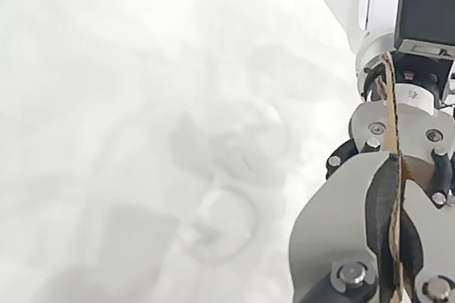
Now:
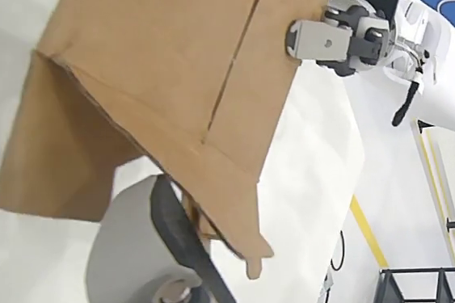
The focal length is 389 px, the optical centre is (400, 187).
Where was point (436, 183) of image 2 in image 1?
out of view
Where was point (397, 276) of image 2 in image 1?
out of view
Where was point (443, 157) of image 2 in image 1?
out of view
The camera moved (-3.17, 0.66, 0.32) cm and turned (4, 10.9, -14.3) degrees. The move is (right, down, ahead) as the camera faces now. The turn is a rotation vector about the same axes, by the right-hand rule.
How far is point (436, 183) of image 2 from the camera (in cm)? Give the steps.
In image 1: out of view, so can't triangulate
Depth by eye: about 391.2 cm
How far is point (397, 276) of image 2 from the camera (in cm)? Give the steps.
In image 1: out of view, so can't triangulate
Depth by eye: about 259.8 cm
